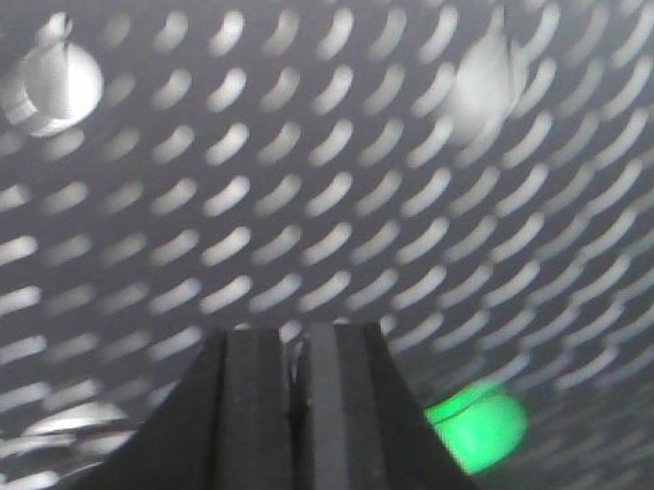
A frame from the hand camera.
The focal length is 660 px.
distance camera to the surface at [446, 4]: 0.191 metres
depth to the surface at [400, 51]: 0.189 metres
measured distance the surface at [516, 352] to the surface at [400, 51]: 0.111 metres
